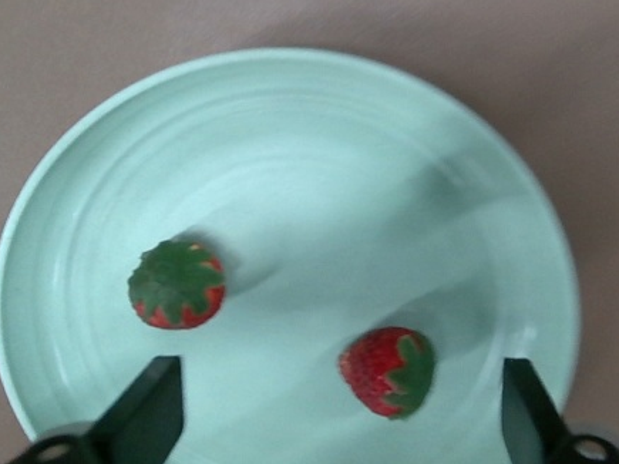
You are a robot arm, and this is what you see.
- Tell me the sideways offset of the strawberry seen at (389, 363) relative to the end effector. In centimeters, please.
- 1.4cm to the right
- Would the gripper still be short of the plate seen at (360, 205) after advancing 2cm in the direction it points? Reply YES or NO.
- YES
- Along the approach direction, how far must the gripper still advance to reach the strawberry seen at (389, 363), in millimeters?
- 27mm
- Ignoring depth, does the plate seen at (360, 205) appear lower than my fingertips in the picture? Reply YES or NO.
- NO
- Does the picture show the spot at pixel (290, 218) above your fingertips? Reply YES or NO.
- YES
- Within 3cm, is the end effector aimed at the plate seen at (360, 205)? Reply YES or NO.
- NO
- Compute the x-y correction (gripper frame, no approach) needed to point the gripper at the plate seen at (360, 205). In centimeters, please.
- 0.4cm to the right, 4.4cm up
